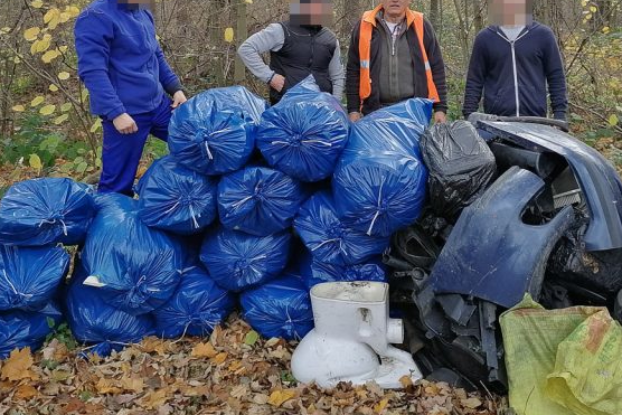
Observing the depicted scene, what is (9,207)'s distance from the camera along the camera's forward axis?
356 centimetres

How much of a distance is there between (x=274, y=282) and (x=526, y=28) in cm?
242

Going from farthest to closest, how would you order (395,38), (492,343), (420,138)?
(395,38)
(420,138)
(492,343)

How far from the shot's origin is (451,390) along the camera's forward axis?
10.6 feet

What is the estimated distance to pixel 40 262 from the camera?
142 inches

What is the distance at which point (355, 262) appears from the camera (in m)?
3.60

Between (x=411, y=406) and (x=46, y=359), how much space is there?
1981 millimetres

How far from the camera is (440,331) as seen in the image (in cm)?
323

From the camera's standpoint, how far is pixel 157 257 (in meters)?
3.64

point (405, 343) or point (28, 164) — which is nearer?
point (405, 343)

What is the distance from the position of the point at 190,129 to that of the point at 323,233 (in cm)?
90

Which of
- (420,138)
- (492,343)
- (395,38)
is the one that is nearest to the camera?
(492,343)

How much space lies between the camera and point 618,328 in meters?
2.78

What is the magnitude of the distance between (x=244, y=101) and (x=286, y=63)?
1129 mm

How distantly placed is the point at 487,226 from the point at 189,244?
5.79 feet

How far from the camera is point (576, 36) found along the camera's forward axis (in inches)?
316

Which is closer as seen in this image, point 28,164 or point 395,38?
point 395,38

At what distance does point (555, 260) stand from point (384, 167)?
986 mm

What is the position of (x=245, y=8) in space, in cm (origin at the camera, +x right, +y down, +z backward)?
(-68, -209, -680)

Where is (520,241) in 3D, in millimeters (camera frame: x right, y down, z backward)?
(997, 160, -3043)

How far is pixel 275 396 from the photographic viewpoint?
3272 mm

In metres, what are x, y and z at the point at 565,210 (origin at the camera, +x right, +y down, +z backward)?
(1.25, 0.02, -3.12)

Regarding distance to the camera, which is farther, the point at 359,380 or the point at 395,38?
the point at 395,38
